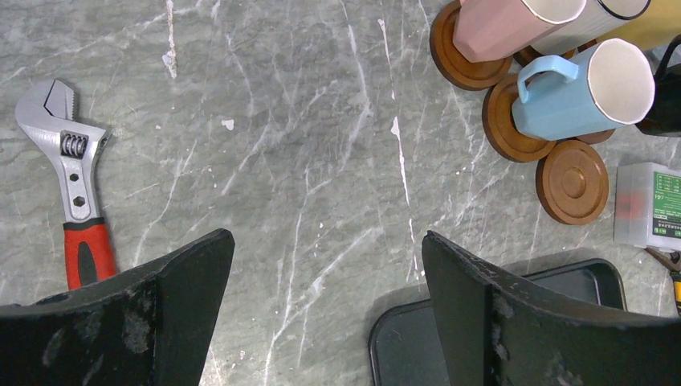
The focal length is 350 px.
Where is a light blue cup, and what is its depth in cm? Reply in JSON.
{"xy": [589, 96], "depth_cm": 31.1}
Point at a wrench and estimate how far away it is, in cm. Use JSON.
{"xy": [69, 141], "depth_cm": 29.0}
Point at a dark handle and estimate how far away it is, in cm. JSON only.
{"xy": [91, 264], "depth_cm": 28.7}
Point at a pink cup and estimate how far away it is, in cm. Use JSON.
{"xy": [499, 24], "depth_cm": 32.7}
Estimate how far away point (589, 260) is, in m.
0.42
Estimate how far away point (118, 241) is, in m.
0.31
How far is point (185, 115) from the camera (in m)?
0.33
